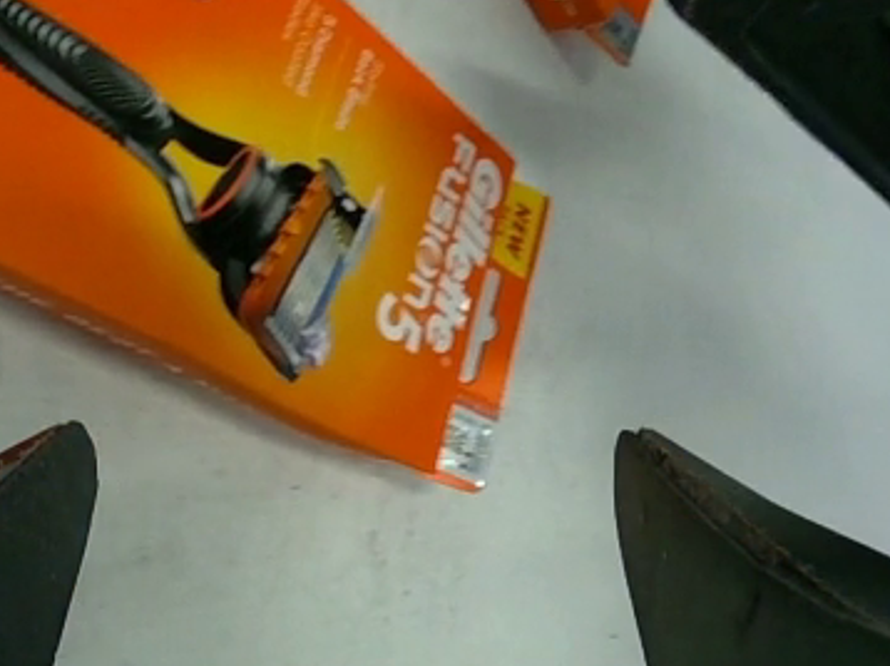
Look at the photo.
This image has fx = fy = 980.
[request] how far forward along the gripper's pointing direction is the box at (55, 65) relative to the finger tips
[inches] A rough figure will do. Don't use digits.
[reply] Three inches.
[request] Relative to my gripper, is the box at (55, 65) on the left or the right?
[reply] Left.
